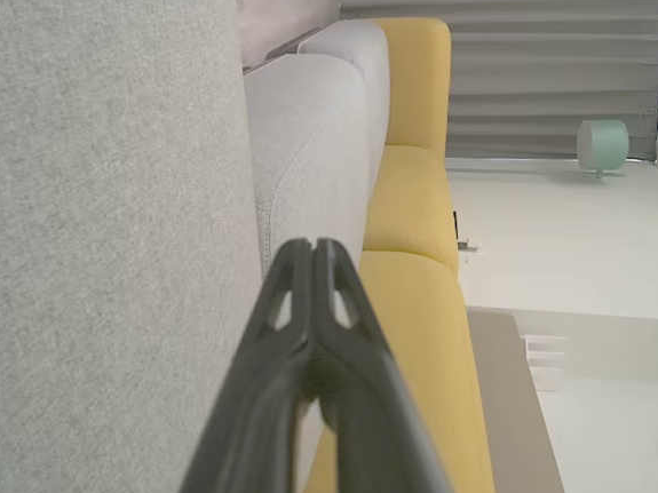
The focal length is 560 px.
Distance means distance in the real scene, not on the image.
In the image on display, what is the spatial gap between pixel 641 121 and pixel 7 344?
3.95m

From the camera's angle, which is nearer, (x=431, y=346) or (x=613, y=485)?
(x=431, y=346)

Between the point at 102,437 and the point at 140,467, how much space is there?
1.41 inches

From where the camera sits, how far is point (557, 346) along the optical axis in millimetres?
1981

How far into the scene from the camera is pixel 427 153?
8.864 feet

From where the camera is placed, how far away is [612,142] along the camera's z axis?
2999 millimetres

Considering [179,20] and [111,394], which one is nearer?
[111,394]

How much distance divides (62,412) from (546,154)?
12.461ft

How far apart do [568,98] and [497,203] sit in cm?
102.8

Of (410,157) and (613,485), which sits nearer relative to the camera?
(613,485)

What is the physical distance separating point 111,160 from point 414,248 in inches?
64.32

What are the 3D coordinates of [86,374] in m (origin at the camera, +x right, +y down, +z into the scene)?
(-0.082, 0.043, 0.187)

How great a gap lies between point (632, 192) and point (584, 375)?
1480mm

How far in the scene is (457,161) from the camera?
3641 millimetres

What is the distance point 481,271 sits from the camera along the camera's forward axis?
2.28 metres

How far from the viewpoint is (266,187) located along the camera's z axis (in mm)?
643

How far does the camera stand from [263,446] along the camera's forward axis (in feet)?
0.21

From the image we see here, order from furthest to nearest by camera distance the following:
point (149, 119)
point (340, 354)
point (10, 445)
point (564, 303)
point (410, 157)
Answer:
point (410, 157), point (564, 303), point (149, 119), point (10, 445), point (340, 354)

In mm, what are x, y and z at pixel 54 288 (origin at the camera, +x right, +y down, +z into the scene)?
(-84, 13, 168)

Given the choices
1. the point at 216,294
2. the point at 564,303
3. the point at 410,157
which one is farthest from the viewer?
the point at 410,157

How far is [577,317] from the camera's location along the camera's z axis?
199.4 cm

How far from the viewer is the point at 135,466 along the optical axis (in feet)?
0.74

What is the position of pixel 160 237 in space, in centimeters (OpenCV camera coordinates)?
(-7.2, -0.4, 23.6)
